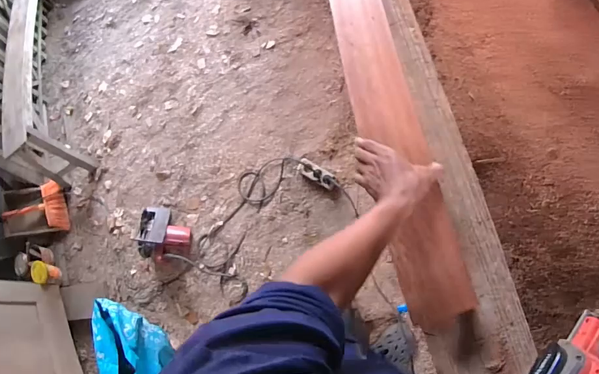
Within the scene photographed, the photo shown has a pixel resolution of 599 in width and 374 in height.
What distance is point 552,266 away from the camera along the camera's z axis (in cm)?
85.2

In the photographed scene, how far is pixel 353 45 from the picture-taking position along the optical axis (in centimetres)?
75.8

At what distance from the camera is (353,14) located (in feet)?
2.573

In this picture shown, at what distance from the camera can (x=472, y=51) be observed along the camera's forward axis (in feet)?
2.799

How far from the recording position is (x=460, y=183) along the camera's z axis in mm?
687

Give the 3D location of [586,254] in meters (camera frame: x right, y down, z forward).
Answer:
(0.670, 0.198, 0.789)

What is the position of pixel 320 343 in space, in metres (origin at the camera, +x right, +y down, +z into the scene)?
(0.008, 0.118, 0.291)

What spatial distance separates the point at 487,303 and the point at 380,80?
451mm

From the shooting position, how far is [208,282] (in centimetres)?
161.8

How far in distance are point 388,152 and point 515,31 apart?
1.535 feet

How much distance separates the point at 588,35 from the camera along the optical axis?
0.659 meters

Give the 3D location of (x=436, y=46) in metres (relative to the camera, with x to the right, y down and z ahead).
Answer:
(0.339, -0.355, 0.929)

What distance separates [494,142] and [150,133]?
1.562 m

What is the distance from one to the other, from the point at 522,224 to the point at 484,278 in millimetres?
296

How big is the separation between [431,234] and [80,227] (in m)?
1.775

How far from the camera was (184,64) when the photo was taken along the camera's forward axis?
72.62 inches

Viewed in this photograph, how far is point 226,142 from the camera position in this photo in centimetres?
174.3
